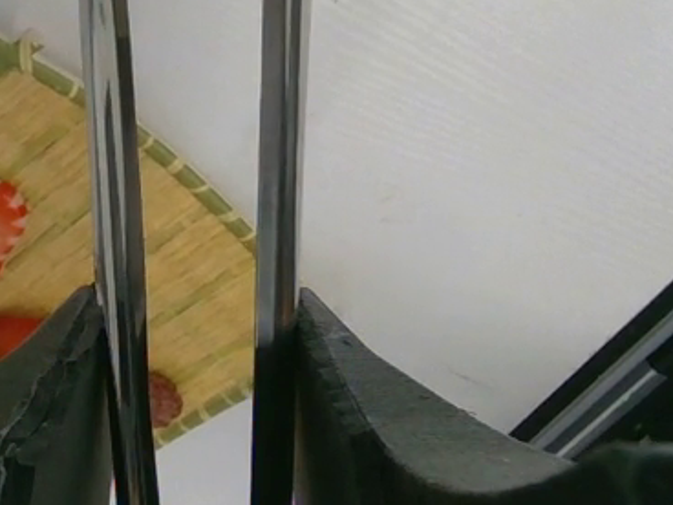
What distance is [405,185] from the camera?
13.83 inches

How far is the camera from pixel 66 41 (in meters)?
0.29

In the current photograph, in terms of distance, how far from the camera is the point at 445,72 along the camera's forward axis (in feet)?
1.05

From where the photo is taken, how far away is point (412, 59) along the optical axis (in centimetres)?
31.6

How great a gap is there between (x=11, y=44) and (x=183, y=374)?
0.623 ft

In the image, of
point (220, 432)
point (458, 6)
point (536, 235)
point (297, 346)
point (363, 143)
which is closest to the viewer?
point (297, 346)

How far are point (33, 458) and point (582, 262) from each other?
345 millimetres

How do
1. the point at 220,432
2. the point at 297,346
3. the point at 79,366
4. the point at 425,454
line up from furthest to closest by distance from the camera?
the point at 220,432 → the point at 297,346 → the point at 79,366 → the point at 425,454

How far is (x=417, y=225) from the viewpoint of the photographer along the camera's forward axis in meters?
0.36

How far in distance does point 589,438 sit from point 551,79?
0.23 metres

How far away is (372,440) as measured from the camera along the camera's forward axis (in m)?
0.08

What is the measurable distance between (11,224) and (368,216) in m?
0.16

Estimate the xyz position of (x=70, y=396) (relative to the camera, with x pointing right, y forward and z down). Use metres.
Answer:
(-0.032, 0.091, 0.017)

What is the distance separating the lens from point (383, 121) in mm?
331

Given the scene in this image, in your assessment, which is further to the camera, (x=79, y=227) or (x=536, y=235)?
(x=536, y=235)

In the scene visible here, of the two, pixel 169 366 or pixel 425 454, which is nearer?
pixel 425 454

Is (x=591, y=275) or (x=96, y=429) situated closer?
(x=96, y=429)

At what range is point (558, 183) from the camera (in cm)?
36.0

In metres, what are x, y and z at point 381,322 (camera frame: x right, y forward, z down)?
(0.020, 0.398, 0.034)

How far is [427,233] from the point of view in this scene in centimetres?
36.8

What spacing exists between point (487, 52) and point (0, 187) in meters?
0.20

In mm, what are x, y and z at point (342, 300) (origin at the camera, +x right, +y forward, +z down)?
(1, 386, 23)

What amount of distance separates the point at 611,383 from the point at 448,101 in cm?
19.9
